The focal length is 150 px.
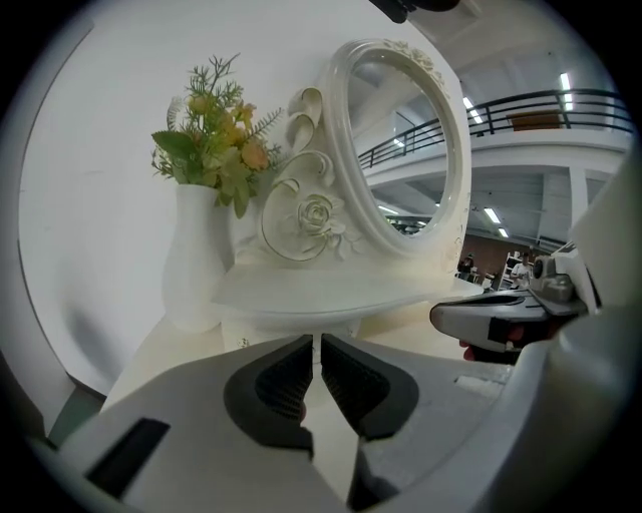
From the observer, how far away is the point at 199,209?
0.151m

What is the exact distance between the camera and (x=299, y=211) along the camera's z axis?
231 mm

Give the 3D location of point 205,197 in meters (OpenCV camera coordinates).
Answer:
(-0.141, -0.072, 0.153)

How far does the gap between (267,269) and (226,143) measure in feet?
0.601

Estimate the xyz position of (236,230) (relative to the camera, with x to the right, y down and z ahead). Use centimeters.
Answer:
(-14.9, -4.5, 24.5)

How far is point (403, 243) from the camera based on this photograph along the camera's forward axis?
0.317 metres

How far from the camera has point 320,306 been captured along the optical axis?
0.146 metres

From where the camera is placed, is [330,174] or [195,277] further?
[330,174]

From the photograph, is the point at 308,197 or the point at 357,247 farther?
the point at 357,247

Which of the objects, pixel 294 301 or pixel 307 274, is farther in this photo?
pixel 307 274

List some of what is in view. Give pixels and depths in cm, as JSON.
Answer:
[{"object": "tiny knob", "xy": [245, 342], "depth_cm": 13.4}]

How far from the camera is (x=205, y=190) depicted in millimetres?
148

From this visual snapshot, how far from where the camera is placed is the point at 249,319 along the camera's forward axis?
0.375ft

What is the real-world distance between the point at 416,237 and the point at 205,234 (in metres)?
0.435

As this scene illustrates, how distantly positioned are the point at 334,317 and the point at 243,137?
231mm

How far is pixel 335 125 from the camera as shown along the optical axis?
208 millimetres

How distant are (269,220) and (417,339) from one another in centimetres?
35.2

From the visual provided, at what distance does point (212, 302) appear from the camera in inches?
4.44
